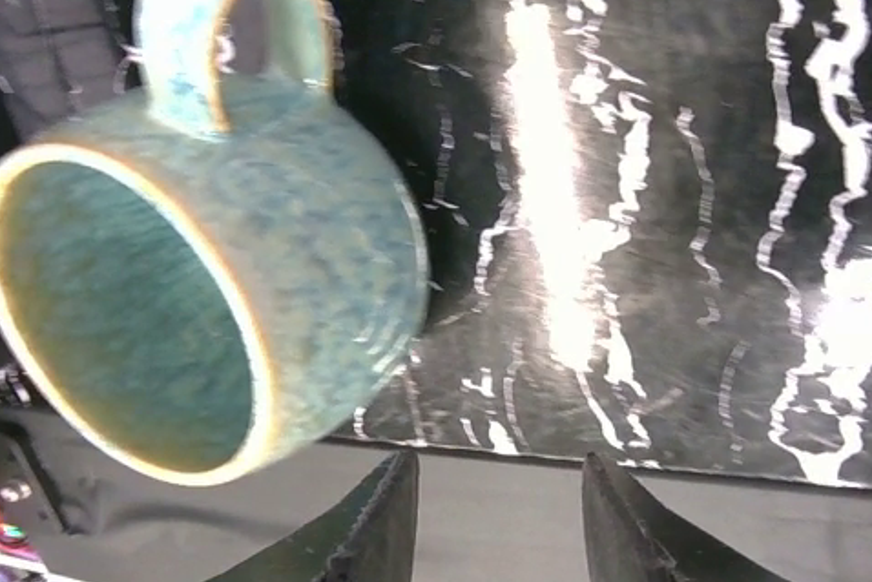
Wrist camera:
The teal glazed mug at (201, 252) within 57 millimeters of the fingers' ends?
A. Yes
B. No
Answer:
B. No
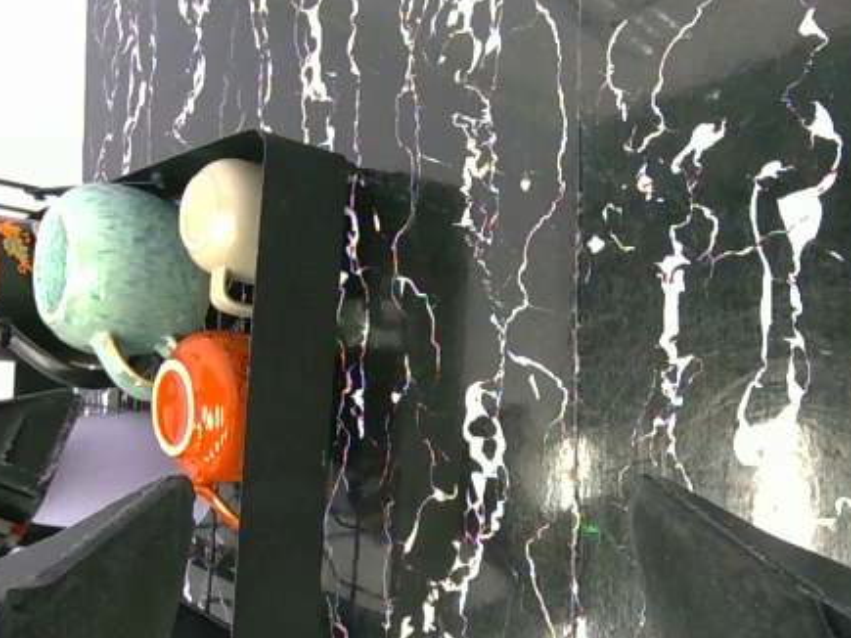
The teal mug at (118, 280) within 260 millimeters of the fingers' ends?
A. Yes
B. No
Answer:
B. No
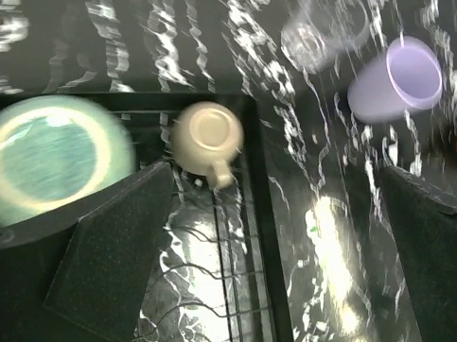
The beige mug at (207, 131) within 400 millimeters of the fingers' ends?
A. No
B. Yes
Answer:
B. Yes
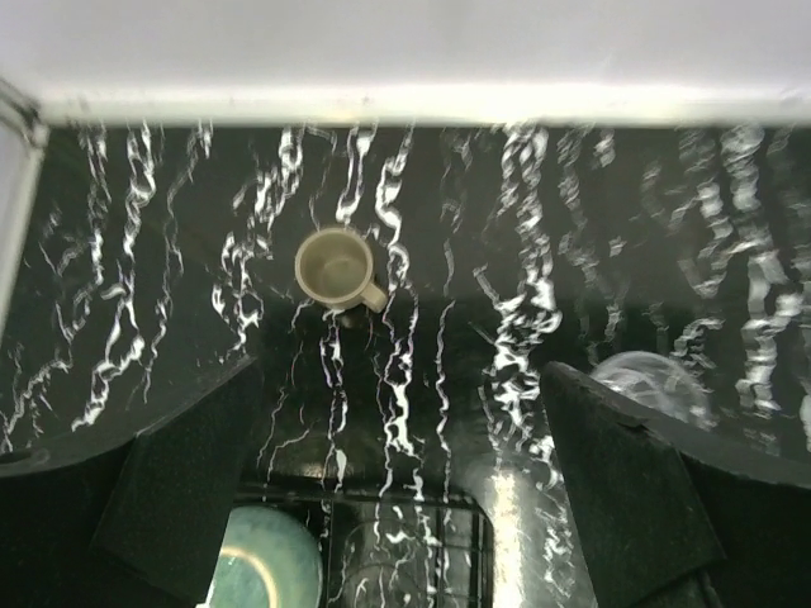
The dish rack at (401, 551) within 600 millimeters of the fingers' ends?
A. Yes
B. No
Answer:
A. Yes
